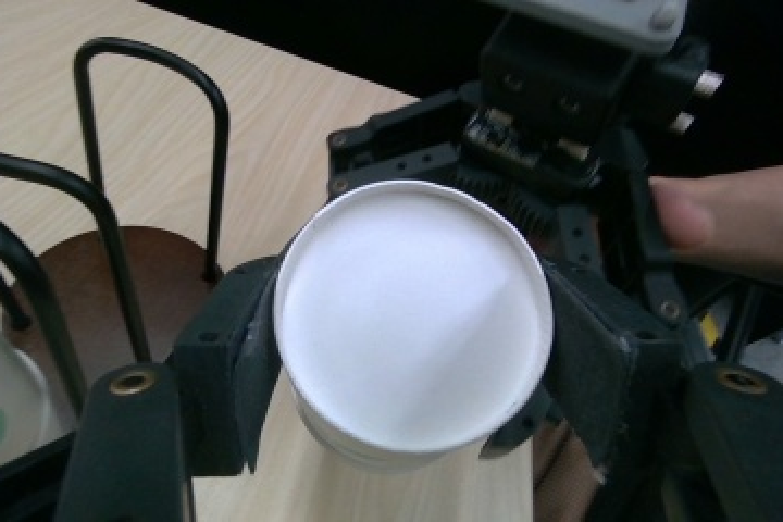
gripper aperture needed for the white paper cup near (414,316)?
A) 27 millimetres
B) 50 millimetres
C) 8 millimetres
D) 14 millimetres
B
Tell me how far into the scene the white paper cup near (414,316) sits, measured from the camera.
A) 402 millimetres
B) 39 millimetres
C) 85 millimetres
D) 185 millimetres
C
